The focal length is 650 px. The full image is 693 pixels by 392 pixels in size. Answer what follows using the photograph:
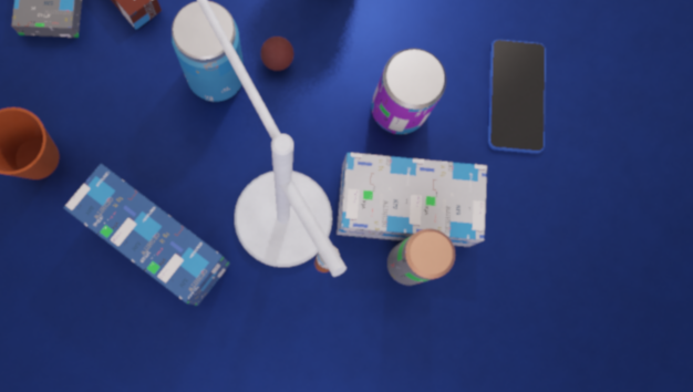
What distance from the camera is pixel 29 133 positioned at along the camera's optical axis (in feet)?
2.60

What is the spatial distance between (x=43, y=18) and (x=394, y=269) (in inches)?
21.40

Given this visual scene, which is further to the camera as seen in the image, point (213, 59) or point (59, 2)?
point (59, 2)

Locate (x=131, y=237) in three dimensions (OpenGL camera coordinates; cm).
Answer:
(-23.5, -4.6, -70.1)

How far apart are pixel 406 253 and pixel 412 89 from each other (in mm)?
192

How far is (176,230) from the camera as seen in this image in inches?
27.84

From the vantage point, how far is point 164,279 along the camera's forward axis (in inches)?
27.40

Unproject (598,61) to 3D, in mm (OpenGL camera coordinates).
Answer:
(339, 181, -901)

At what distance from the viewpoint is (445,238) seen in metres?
0.70

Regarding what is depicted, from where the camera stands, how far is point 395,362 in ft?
2.62

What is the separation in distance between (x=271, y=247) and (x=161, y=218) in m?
0.15

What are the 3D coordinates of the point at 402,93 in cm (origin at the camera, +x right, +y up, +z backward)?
(6.3, 11.7, -74.9)

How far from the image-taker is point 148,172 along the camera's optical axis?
2.674ft

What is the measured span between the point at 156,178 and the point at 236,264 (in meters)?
0.15

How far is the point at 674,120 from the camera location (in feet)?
2.93

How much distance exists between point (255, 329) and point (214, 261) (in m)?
0.13

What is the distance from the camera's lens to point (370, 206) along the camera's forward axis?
767 mm

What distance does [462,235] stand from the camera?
0.77 meters

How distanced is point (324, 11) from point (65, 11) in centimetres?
33.5
